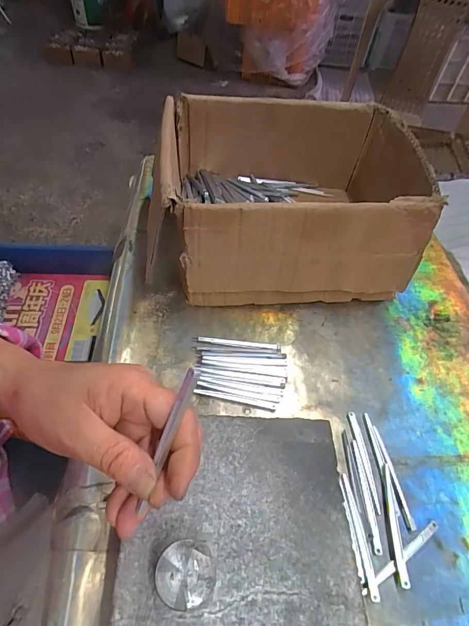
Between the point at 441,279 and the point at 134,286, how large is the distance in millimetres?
396

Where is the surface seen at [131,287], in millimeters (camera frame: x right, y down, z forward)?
(-120, -29, 444)

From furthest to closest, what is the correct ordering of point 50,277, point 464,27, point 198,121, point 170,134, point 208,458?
point 464,27 > point 50,277 > point 198,121 > point 170,134 > point 208,458

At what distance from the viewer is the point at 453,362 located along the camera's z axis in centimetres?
42.1

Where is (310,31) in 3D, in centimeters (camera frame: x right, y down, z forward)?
(37.9, -141.0, 190.3)

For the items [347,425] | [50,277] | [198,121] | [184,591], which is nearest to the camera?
[184,591]

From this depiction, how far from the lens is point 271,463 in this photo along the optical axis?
282 millimetres

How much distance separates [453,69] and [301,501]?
251.6 cm

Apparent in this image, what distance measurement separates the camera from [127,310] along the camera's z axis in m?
0.424

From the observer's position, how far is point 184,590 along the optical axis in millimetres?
216

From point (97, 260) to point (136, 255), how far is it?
0.339 m

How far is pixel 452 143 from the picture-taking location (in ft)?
3.336

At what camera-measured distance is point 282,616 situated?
228 mm

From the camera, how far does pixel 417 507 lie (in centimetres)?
32.3

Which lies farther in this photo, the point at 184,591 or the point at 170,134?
the point at 170,134

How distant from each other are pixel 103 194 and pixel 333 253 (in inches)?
42.70

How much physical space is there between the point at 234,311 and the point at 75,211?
101.9 centimetres

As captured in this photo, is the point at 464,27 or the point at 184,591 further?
the point at 464,27

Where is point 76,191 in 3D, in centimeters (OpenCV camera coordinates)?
(-53.5, -41.0, 128.2)

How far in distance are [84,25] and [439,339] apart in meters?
2.215

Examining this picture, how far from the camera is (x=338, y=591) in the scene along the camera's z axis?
0.237 metres

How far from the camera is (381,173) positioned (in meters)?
0.546

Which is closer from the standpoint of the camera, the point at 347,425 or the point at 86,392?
the point at 86,392
